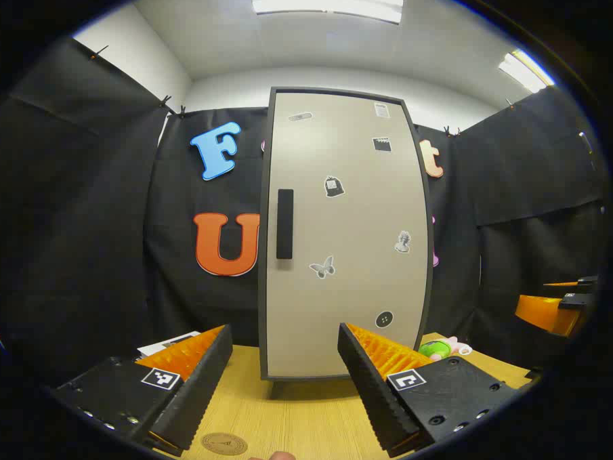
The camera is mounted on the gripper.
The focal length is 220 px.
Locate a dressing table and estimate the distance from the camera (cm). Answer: not visible
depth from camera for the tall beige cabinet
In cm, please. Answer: 42.1 cm
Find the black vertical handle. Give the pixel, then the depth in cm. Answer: column 284, row 223, 40.4 cm
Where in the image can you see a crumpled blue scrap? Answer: not visible
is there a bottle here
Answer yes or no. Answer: no
